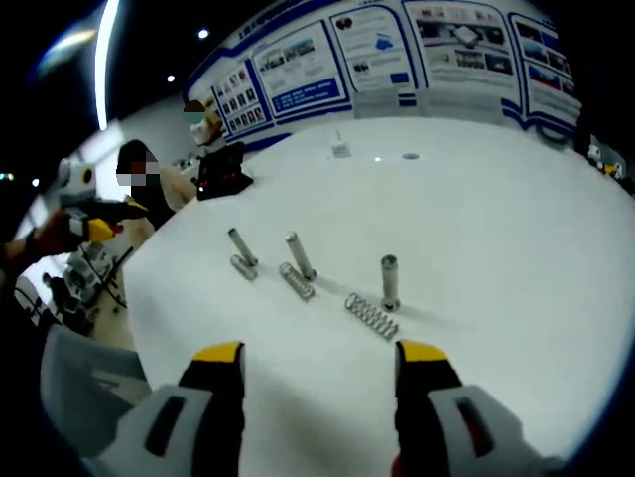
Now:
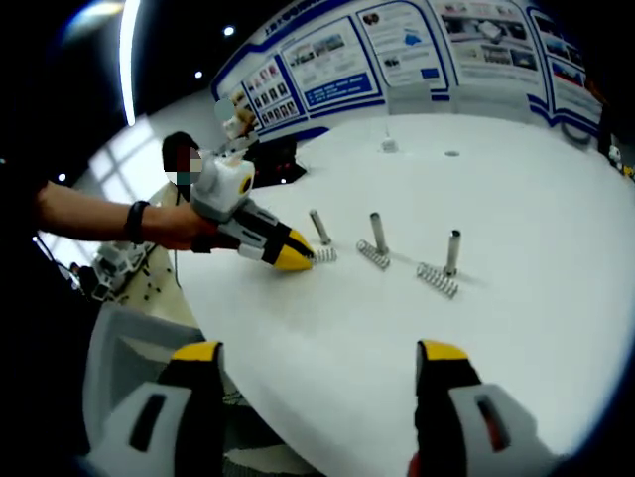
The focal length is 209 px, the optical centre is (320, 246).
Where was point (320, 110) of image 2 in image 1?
[287, 116]
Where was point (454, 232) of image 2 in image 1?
[390, 257]
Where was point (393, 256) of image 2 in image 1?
[320, 283]
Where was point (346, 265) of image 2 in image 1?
[266, 293]
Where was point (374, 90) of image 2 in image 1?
[342, 96]
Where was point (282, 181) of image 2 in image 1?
[227, 192]
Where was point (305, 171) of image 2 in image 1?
[251, 181]
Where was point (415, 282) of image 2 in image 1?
[343, 317]
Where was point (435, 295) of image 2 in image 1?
[367, 335]
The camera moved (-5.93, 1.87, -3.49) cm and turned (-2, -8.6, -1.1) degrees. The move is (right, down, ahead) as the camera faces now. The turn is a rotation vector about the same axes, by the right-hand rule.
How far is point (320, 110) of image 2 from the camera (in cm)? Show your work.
Match in image 1: (287, 116)
Lens distortion: too large to triangulate
Depth by eye ≈ 239.6 cm
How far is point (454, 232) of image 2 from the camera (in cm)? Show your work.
Match in image 1: (390, 257)
Lens distortion: too large to triangulate
Depth by eye ≈ 16.8 cm
